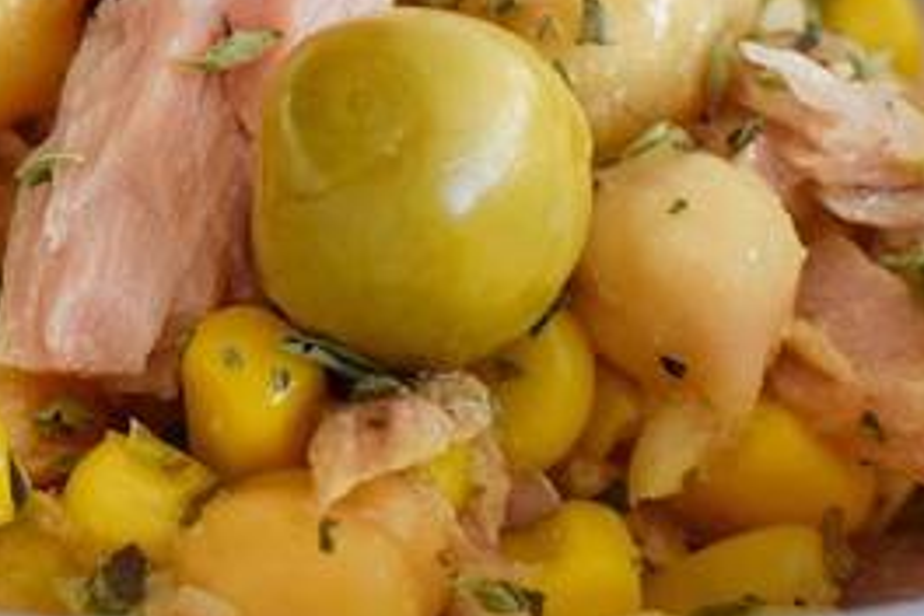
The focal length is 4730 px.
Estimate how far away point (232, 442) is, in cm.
23.4
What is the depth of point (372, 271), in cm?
23.3
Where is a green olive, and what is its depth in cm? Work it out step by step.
Position in the image: (421, 187)
Opposite edges: (407, 362), (432, 12)
Span in pixels = √((432 − 407)² + (362 − 12)²) = 351 px
Real span ≈ 1.7 cm
Distance from the camera = focal length × real span ÷ span in pixels = 4730 × 1.7 ÷ 351 = 22.9 cm
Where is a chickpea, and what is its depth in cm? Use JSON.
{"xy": [621, 12], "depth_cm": 25.4}
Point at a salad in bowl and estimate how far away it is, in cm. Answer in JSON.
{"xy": [187, 99], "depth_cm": 24.4}
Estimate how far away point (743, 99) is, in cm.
25.5
